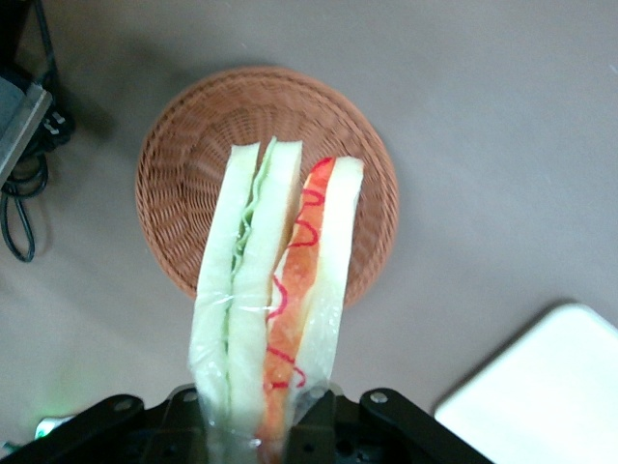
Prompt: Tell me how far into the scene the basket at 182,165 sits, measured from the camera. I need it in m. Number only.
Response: 0.447

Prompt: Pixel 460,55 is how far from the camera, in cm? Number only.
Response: 39.2

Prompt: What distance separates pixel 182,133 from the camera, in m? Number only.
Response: 0.417

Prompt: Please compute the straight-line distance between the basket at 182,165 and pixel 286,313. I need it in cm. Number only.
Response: 37.7

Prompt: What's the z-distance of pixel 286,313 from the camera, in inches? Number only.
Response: 4.6

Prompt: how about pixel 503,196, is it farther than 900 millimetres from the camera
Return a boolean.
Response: false

